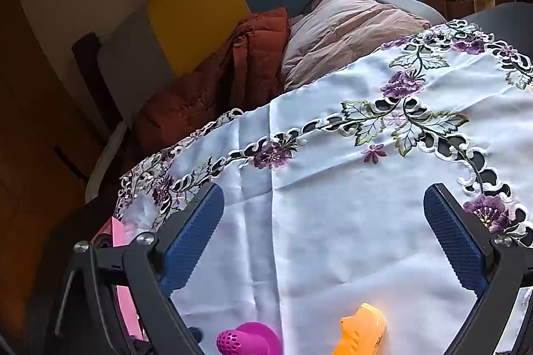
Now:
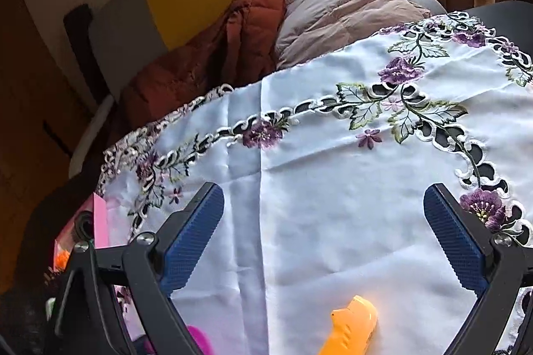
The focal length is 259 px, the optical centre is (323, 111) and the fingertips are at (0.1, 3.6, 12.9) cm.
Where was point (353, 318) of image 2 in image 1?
[360, 325]
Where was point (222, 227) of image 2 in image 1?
[236, 243]
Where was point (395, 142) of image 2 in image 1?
[399, 155]
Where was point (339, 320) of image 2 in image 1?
[347, 327]
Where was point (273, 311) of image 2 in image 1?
[287, 322]
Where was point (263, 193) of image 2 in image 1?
[274, 212]
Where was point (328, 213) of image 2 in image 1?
[335, 227]
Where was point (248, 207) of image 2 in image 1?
[261, 227]
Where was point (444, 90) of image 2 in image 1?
[444, 100]
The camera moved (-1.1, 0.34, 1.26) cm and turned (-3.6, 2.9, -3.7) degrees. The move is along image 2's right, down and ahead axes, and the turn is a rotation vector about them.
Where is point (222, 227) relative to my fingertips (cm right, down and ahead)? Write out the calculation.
Same point in image 1: (236, 243)
Lens distortion: too large to triangulate
Depth: about 24.8 cm
Right of the camera: about -11.1 cm
Down from the camera: about 12.7 cm
From the fingertips = (right, down, depth) - fingertips = (-11.1, 12.7, 24.8) - (0.1, 3.6, 12.9) = (-11.2, 9.1, 11.9) cm
Is that point where the fingertips would close? no
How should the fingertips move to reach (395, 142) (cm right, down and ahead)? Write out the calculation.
Same point in image 1: (399, 155)
Lens distortion: small
Without the rotation = (399, 155) rotated by (3.6, -2.9, 3.7) degrees = (382, 142)
Parallax in x = 382 - 395 = -13 px
Pixels from centre = 382 - 323 = 59 px
Depth = (focal length * move right - pixels from centre * move ahead) / parallax = (259 * (-1.1) - 59 * 1.26) / (-13) = (-284.9 - 74.34) / (-13) = -359.24 / (-13) = 27.6 cm
Right of the camera: about 7.9 cm
Down from the camera: about 3.4 cm
From the fingertips = (right, down, depth) - fingertips = (7.9, 3.4, 27.6) - (0.1, 3.6, 12.9) = (7.8, -0.2, 14.7) cm
Is that point where the fingertips would close? no
